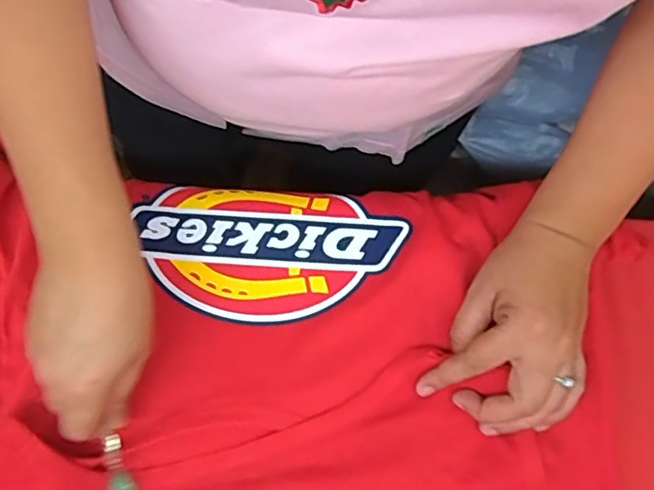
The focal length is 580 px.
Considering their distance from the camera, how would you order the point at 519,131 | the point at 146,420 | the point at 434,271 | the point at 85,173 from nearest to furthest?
the point at 85,173, the point at 146,420, the point at 434,271, the point at 519,131

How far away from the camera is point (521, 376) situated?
0.41 metres

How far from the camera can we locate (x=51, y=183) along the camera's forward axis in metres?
0.33

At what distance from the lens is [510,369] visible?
1.403 feet

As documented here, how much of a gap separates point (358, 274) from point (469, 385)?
11.5 centimetres

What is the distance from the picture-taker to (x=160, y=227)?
454mm

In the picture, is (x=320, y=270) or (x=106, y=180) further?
(x=320, y=270)

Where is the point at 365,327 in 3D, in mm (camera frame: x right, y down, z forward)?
(28, 64, 451)

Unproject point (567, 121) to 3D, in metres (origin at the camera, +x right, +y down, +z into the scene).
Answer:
(0.348, -0.179, 0.908)

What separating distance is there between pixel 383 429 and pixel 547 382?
0.12 m

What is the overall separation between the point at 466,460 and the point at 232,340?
0.19 metres

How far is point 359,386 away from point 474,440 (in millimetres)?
90

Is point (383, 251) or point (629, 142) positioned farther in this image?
point (383, 251)

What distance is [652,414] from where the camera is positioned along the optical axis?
465 millimetres

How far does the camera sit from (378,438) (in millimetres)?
430

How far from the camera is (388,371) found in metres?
0.45

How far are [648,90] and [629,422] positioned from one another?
239 mm

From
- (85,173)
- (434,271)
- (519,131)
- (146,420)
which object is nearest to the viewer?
(85,173)

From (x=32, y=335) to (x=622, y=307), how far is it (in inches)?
17.33

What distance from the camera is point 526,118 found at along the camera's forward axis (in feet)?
3.02

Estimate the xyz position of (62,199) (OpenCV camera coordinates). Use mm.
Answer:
(-157, -27, 330)

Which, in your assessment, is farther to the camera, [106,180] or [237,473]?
[237,473]

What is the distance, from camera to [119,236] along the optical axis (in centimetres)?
34.8
